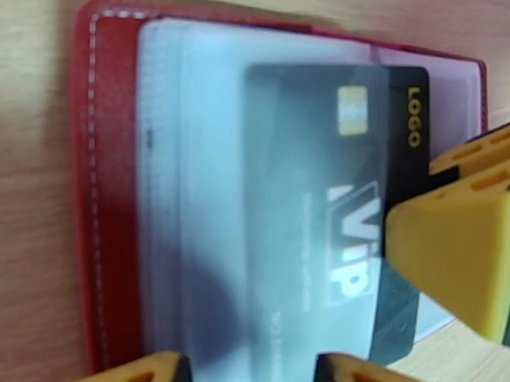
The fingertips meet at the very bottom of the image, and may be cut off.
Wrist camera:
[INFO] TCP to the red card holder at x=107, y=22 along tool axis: 1 in
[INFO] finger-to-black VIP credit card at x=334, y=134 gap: 2 in
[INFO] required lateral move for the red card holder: Left
